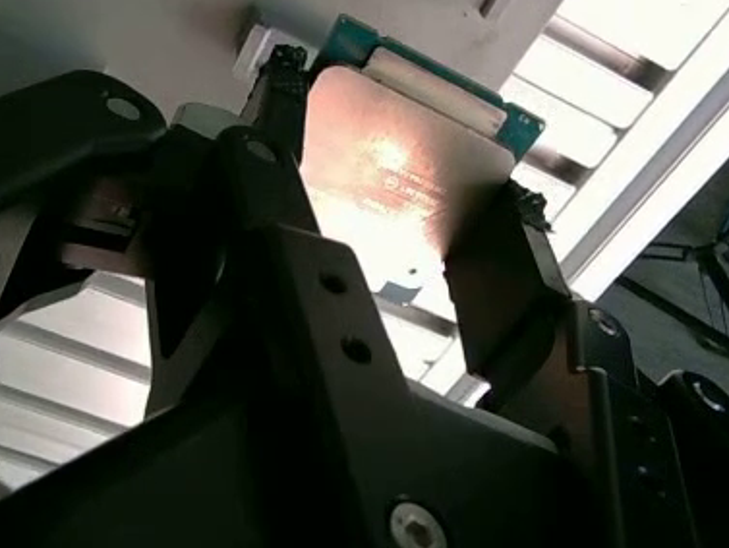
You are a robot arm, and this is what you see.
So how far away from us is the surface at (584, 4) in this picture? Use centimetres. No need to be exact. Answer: 22 cm
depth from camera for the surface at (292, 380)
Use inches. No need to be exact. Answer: 3 in
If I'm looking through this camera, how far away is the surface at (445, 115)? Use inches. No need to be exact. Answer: 6 in
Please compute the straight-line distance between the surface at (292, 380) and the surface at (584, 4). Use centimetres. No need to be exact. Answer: 18 cm
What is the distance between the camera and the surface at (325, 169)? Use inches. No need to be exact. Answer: 6 in
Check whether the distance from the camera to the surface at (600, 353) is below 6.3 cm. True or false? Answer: false
